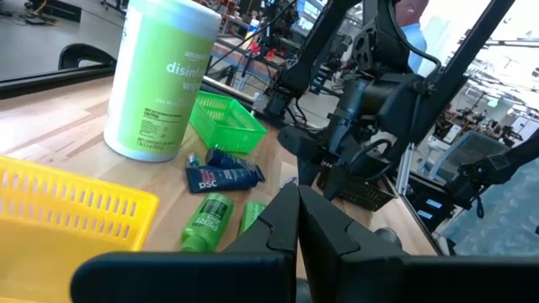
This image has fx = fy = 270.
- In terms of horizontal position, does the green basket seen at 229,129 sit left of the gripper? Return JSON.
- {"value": true}
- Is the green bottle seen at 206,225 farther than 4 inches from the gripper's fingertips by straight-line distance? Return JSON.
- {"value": true}
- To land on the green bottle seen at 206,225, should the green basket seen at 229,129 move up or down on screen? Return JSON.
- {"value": "down"}
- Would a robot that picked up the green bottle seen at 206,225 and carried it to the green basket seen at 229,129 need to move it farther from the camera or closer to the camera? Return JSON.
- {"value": "farther"}
